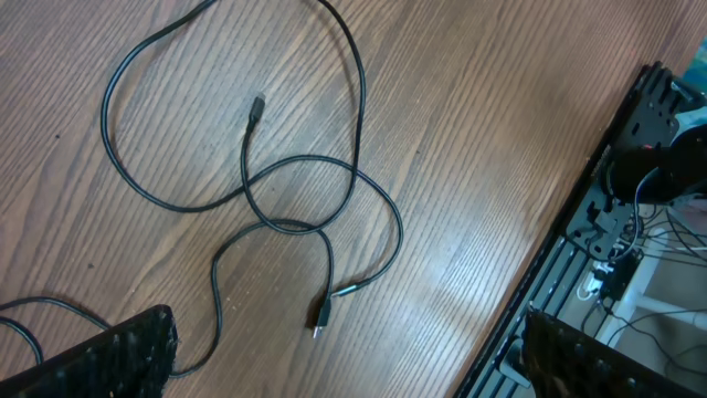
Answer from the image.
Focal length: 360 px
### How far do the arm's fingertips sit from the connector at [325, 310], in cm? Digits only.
29.0

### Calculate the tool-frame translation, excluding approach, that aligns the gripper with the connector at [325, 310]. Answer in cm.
3.1 to the left / 19.5 down

